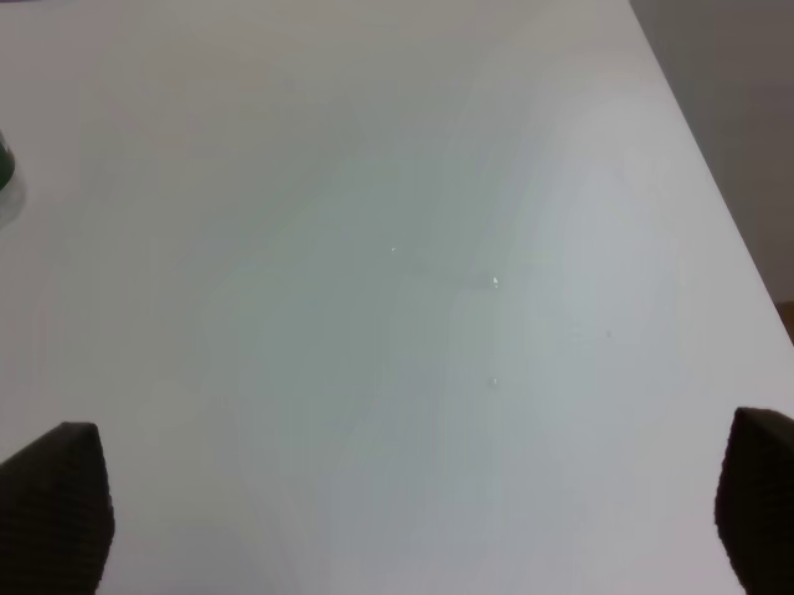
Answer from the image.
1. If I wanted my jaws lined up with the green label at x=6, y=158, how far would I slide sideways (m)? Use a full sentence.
The left-right offset of the green label at x=6, y=158 with respect to the end effector is 0.218m left.
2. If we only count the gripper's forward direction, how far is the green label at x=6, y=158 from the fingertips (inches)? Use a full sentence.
Depth-wise, along the approach, the green label at x=6, y=158 lies in front of the fingers by 13.6in.
